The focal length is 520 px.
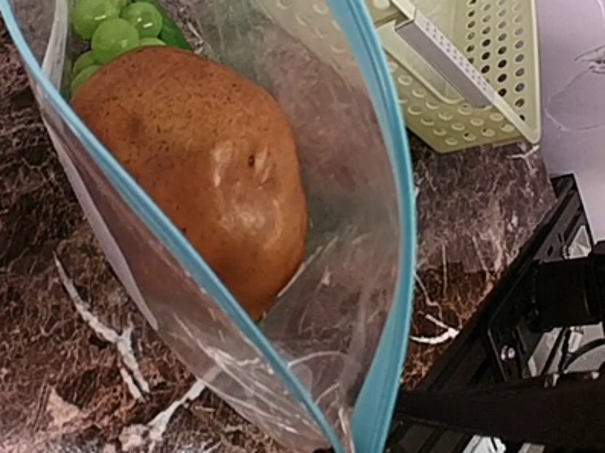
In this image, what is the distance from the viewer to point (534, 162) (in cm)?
51.4

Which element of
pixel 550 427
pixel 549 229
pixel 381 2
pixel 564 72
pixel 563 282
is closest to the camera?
pixel 550 427

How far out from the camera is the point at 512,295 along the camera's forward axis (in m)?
0.419

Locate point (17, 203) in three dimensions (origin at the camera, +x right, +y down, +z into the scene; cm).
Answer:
(-11.7, -0.8, 19.2)

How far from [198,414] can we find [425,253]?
20.0cm

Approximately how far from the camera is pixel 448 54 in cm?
26.4

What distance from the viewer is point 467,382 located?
37.5cm

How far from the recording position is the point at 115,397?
0.682 ft

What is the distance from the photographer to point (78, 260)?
20.7 cm

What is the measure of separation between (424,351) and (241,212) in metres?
0.247

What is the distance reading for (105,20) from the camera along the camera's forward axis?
0.193m

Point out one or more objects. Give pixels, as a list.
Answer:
- narrow teal-blue zipper strip (403,174)

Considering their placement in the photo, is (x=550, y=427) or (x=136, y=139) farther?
(x=136, y=139)

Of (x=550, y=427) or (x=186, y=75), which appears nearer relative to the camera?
(x=550, y=427)

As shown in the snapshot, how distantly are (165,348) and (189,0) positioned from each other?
17.5 centimetres

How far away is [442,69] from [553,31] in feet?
1.161

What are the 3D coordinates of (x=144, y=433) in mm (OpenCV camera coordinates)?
(-71, 92, 213)

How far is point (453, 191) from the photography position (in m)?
0.398
